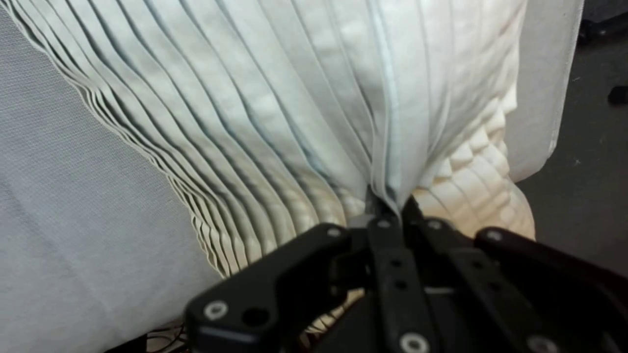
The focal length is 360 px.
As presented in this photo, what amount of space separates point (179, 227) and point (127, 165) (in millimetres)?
93

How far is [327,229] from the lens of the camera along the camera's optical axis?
0.121 m

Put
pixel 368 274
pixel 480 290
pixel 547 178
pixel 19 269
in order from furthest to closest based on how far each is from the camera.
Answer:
pixel 547 178 → pixel 19 269 → pixel 368 274 → pixel 480 290

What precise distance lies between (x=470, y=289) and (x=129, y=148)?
1.142ft

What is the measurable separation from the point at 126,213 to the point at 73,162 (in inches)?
2.83

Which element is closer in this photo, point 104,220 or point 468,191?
point 468,191

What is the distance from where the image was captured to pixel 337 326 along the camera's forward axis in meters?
0.084

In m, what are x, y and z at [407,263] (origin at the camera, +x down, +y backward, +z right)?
(0.023, -0.097, 0.024)

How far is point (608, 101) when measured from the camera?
46.70 inches

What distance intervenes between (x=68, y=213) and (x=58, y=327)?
0.507 ft

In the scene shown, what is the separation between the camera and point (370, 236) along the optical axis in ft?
0.396

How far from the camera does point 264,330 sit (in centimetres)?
8.6

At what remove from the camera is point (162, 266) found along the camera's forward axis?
427 millimetres

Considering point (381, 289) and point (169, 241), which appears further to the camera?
point (169, 241)

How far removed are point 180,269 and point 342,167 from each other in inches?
13.89

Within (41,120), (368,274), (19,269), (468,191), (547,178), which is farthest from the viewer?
(547,178)

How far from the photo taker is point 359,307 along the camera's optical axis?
0.090 m

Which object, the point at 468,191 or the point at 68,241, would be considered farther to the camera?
the point at 68,241

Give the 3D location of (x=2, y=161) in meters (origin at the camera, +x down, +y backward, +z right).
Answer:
(-0.014, -0.315, -0.275)

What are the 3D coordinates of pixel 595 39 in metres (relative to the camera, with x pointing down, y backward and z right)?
(-0.390, -1.026, 0.791)

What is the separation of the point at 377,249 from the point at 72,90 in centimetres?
32.2

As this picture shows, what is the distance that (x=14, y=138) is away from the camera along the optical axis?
0.311 meters

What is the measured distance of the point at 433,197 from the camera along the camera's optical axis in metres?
0.169
